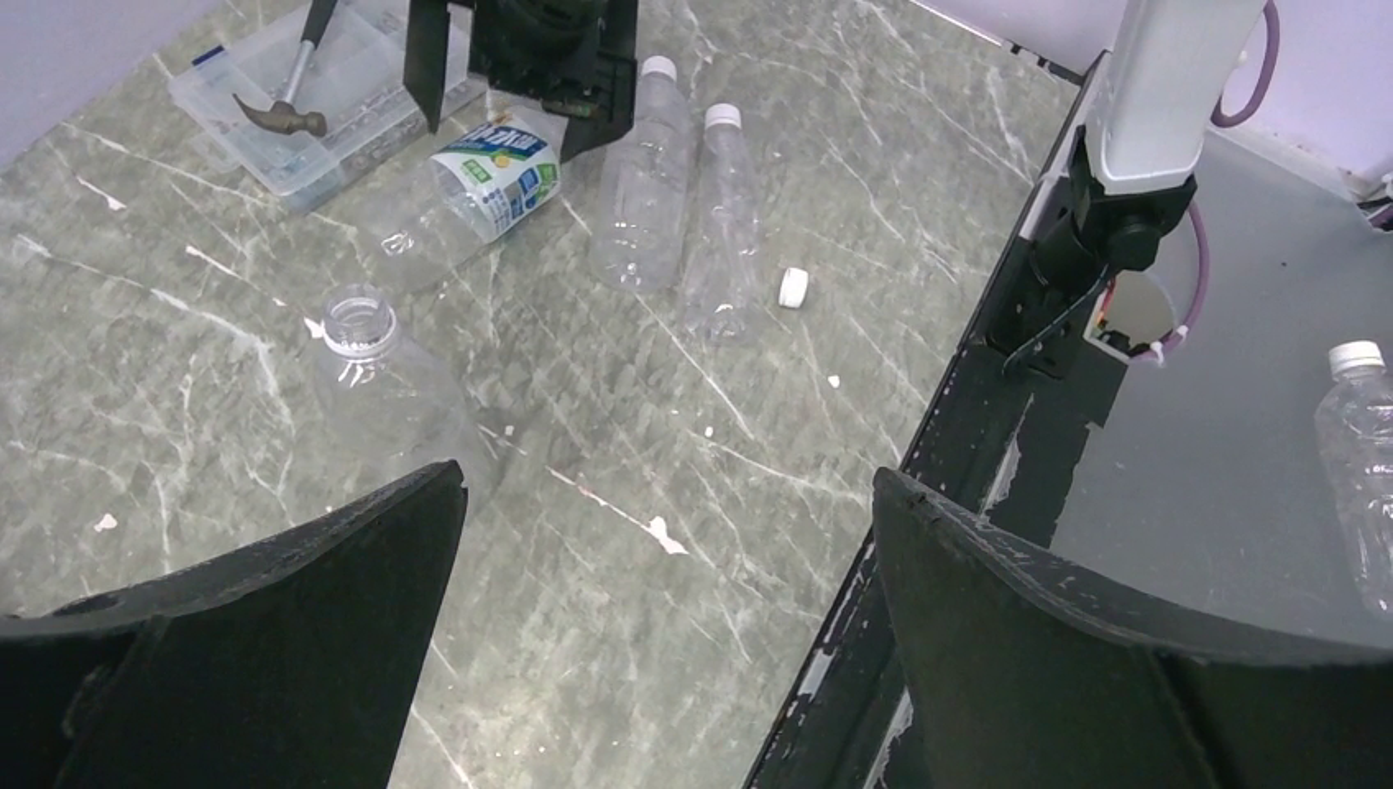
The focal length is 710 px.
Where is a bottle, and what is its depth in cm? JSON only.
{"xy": [636, 245], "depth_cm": 51.0}
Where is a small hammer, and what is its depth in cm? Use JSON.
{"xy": [283, 119], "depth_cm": 51.3}
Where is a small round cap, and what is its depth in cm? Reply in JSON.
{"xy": [723, 114], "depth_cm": 58.3}
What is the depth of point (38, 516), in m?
0.448
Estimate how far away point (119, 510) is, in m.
0.455
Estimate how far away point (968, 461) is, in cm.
53.0
